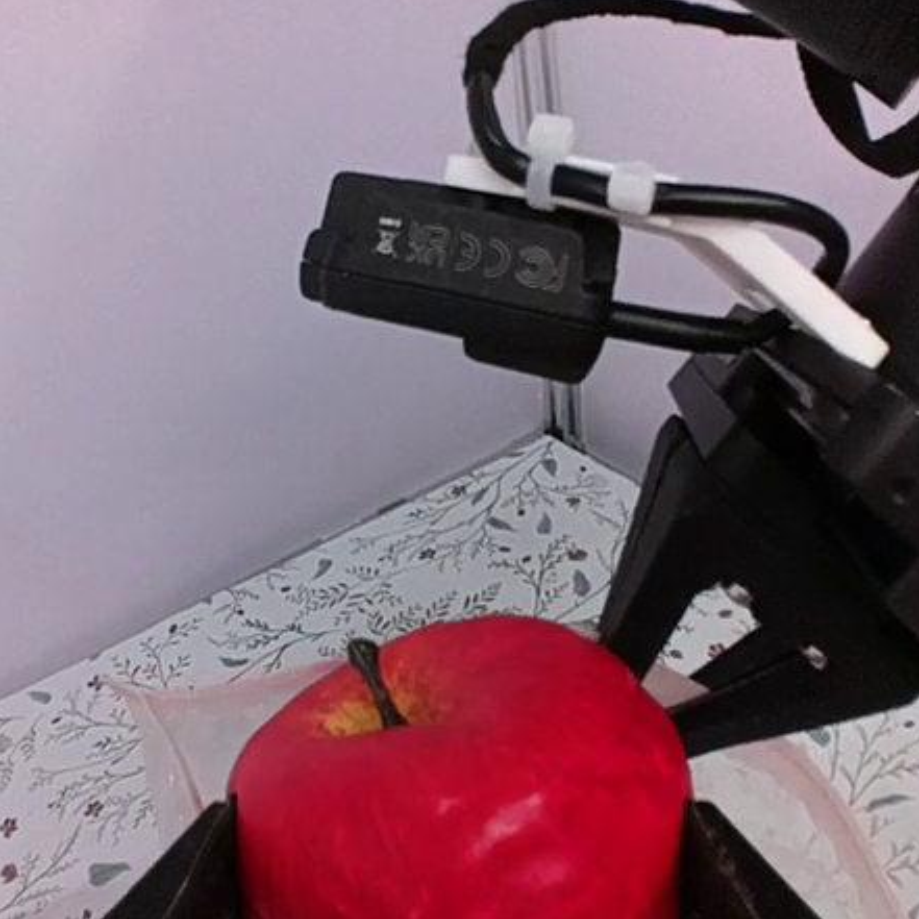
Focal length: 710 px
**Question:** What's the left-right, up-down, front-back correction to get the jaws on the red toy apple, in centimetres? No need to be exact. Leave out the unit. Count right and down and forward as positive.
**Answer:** [+0, -2, -1]

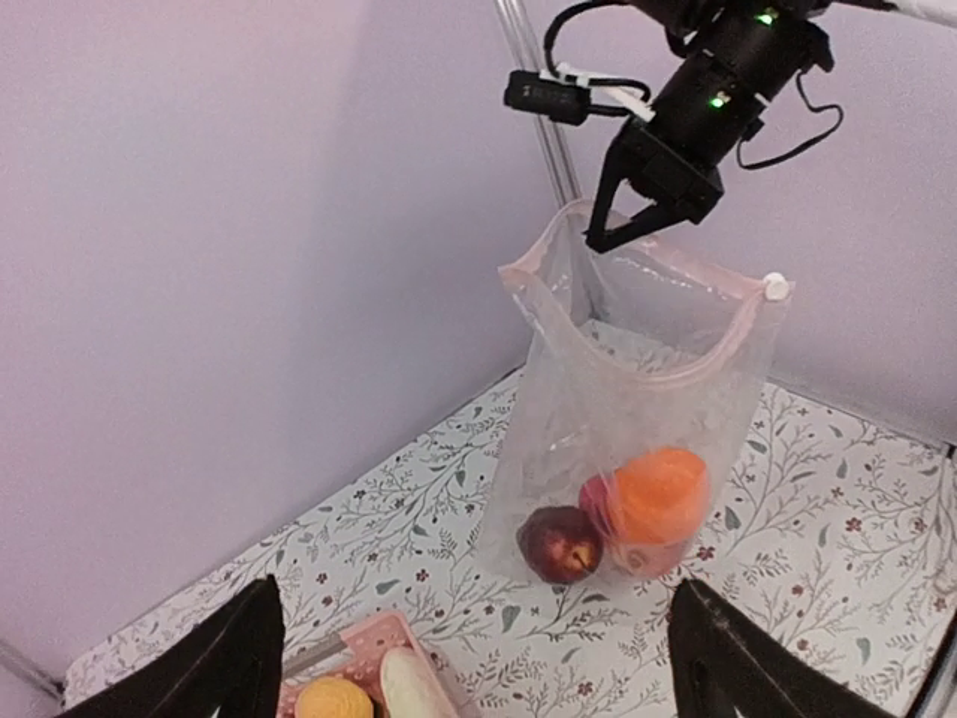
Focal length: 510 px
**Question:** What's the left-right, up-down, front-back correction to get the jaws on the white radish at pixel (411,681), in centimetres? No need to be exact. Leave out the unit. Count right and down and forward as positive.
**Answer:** [-6, +34, +16]

